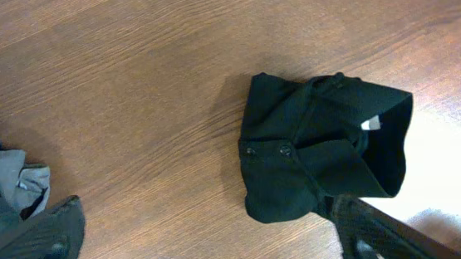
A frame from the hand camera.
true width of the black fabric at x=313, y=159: 8 inches
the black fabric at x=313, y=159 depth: 13 inches
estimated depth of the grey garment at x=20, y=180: 14 inches
